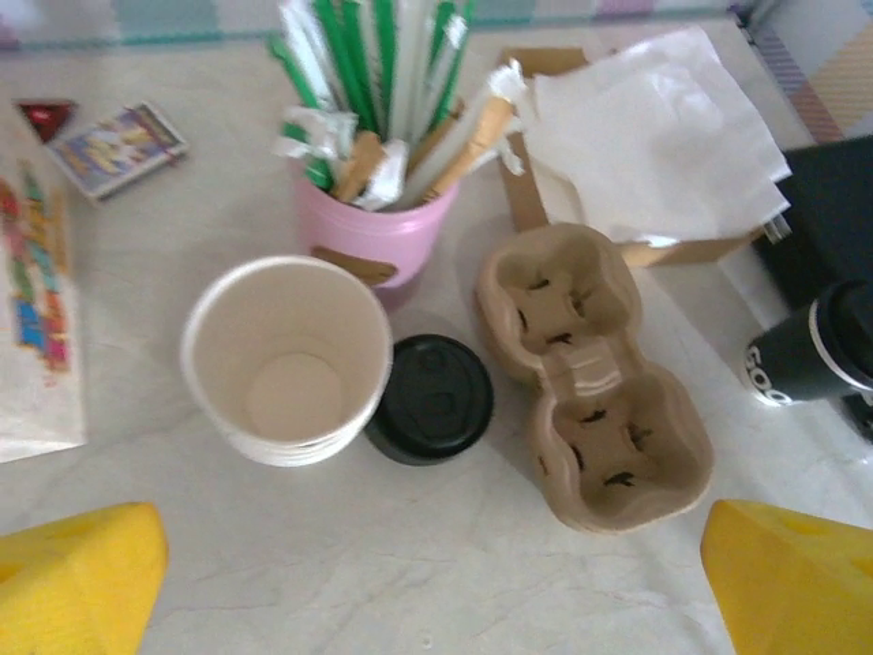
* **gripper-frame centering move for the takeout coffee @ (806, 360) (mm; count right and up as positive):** 291, -129
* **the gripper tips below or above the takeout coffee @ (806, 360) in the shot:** below
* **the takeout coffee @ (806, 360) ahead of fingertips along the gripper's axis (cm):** 28.8
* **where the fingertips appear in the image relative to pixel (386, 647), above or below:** above
